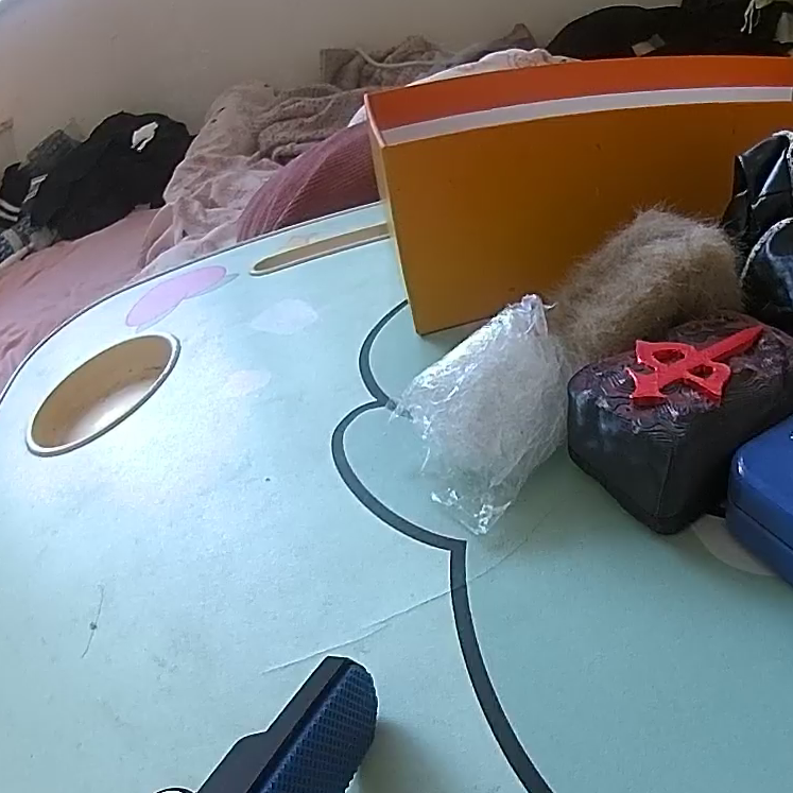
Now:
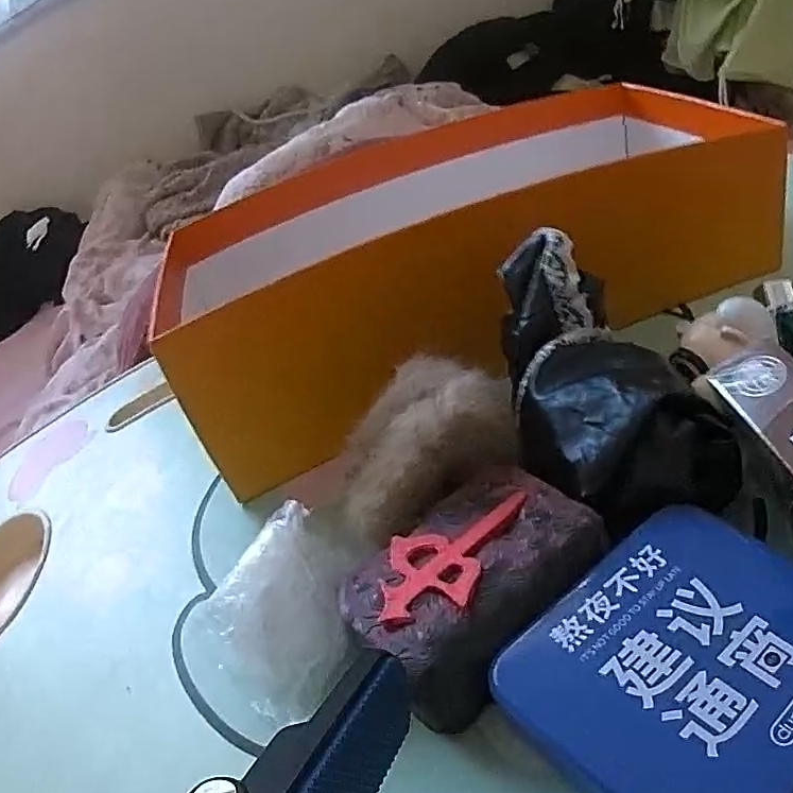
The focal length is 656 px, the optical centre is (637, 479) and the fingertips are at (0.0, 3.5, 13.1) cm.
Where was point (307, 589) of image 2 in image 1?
[539, 375]
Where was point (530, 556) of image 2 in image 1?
[773, 372]
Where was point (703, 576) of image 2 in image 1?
out of view
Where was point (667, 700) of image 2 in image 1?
out of view
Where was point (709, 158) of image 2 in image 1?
out of view
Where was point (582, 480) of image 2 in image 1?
out of view
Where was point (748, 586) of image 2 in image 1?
out of view
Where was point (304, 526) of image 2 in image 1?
[544, 317]
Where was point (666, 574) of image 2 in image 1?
out of view
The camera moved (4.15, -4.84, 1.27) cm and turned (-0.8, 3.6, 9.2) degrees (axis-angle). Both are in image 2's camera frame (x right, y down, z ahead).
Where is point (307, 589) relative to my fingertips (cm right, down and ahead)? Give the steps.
Same point in image 1: (539, 375)
Lens distortion: significant, but it mostly cancels in the depth
Corrected for the turn = (539, 375) rotated by (0.8, -3.6, -9.2) degrees = (480, 385)
Shift in y = 385 − 589 = -204 px
Pixels from centre = 385 − 479 = -94 px
Depth = (focal length × move down − pixels from centre × move ahead) / shift = (656 × (-4.84) − (-94) × 1.27) / (-204) = (-3175.04 − (-119.38)) / (-204) = -3055.66 / (-204) = 15.0 cm
Right of the camera ≈ -8.4 cm
Down from the camera ≈ 2.8 cm
Offset = (right, down, depth) − fingertips = (-8.4, 2.8, 15.0) − (0.0, 3.5, 13.1) = (-8.4, -0.7, 1.9) cm
Between the fingers? no
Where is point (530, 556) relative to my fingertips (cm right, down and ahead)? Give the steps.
Same point in image 1: (773, 372)
Lens distortion: small
Corrected for the turn = (773, 372) rotated by (0.8, -3.6, -9.2) degrees = (712, 347)
Shift in y = 347 − 556 = -209 px
Pixels from centre = 347 − 479 = -132 px
Depth = (focal length × move down − pixels from centre × move ahead) / shift = (656 × (-4.84) − (-132) × 1.27) / (-209) = (-3175.04 − (-167.64)) / (-209) = -3007.4 / (-209) = 14.4 cm
Right of the camera = (x − centre x) × depth / focal length = (530 − 637) × 14.4 / 656 = -2.3 cm
Down from the camera = (y − centre y) × depth / focal length = (556 − 479) × 14.4 / 656 = 1.7 cm
Offset = (right, down, depth) − fingertips = (-2.3, 1.7, 14.4) − (0.0, 3.5, 13.1) = (-2.3, -1.8, 1.3) cm
Between the fingers? no
